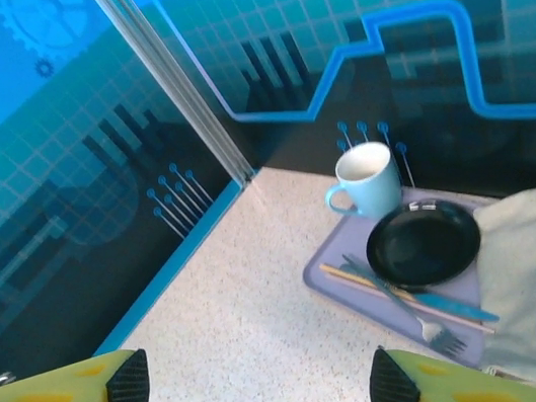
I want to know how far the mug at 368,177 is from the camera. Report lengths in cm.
The depth is 62 cm.
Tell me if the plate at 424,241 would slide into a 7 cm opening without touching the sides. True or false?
False
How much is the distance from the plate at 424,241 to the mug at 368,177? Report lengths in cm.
The distance is about 13 cm.
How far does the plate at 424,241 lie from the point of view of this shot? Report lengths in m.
Roughly 0.56 m.
